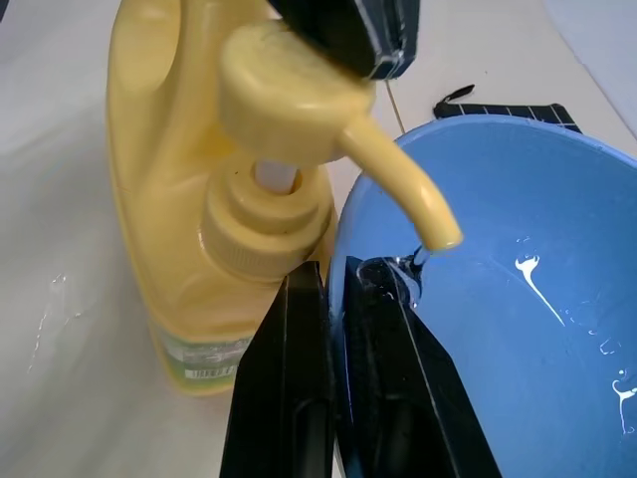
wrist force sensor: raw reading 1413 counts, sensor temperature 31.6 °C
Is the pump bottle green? No, it's yellow.
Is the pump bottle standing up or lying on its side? The pump bottle is standing upright.
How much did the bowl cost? The photo can't tell me what the bowl cost.
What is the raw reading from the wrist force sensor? 1413 counts
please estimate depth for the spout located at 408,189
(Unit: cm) About 6.3 cm
